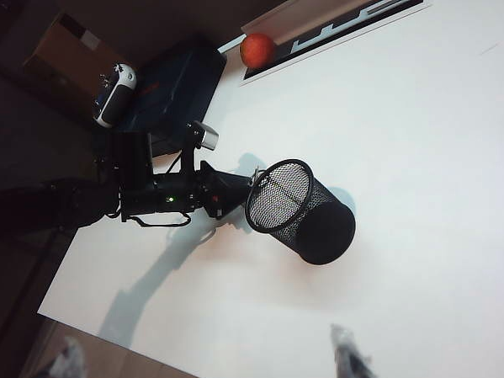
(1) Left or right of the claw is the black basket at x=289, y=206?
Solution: right
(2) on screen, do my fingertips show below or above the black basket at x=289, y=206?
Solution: below
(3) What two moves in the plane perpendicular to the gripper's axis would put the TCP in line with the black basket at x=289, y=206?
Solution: right: 5.5 centimetres, then down: 16.3 centimetres
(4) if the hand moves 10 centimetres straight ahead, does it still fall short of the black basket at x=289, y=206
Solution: yes
